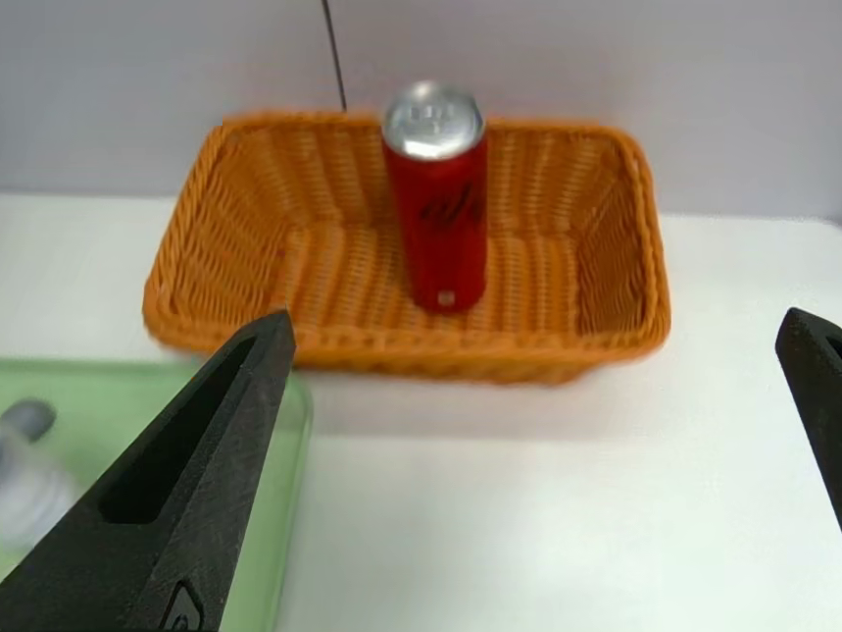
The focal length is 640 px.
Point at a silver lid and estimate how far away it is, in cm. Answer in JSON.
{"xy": [431, 124], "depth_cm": 32.1}
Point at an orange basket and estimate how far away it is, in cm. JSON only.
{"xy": [283, 229], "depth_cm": 48.1}
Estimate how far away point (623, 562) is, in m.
0.363
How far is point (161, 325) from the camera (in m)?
0.345
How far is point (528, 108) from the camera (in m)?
0.436
